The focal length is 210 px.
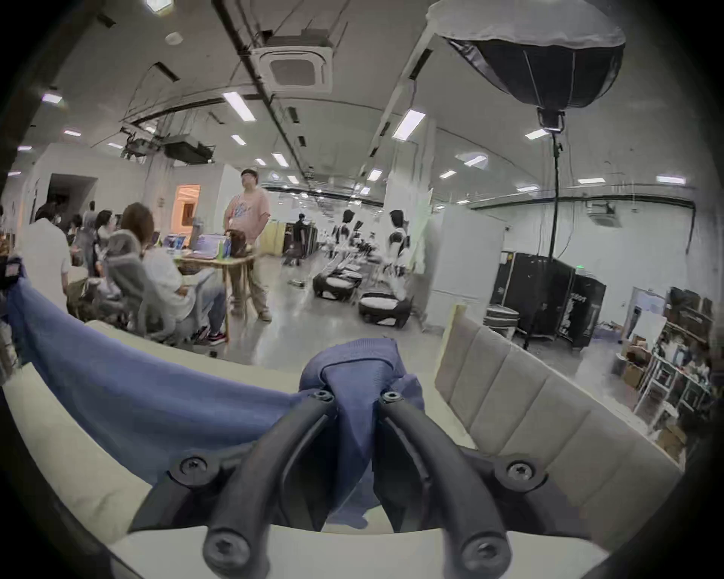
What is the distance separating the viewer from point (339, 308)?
130.37 inches

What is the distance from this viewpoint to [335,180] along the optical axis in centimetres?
696.4

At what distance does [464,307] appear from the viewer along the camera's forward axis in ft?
2.798

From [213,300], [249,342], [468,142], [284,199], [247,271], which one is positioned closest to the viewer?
[213,300]

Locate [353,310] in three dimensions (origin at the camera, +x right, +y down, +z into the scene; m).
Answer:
(-0.141, 0.322, 3.327)

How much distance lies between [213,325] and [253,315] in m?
0.997

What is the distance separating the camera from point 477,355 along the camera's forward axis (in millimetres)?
641

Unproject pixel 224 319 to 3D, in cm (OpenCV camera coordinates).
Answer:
(-122.0, 26.0, 164.3)

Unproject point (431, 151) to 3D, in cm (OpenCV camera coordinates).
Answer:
(192.1, -381.3, 492.8)

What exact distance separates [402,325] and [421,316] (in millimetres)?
397

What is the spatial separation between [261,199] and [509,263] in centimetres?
438.1

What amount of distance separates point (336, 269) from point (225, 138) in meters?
5.830

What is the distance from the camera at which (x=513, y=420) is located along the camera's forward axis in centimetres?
42.1

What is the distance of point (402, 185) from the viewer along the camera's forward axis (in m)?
5.274

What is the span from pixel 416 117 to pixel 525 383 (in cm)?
403.9

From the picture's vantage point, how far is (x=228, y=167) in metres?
4.877

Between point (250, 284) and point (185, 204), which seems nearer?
point (250, 284)

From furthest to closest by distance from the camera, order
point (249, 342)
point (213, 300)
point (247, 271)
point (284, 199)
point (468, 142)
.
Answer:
point (284, 199), point (468, 142), point (247, 271), point (249, 342), point (213, 300)

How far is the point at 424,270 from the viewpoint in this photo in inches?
127.42

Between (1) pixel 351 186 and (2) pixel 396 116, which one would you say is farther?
(1) pixel 351 186

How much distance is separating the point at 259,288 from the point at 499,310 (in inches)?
139.55

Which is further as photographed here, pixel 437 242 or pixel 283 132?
pixel 283 132

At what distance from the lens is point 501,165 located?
208.61 inches
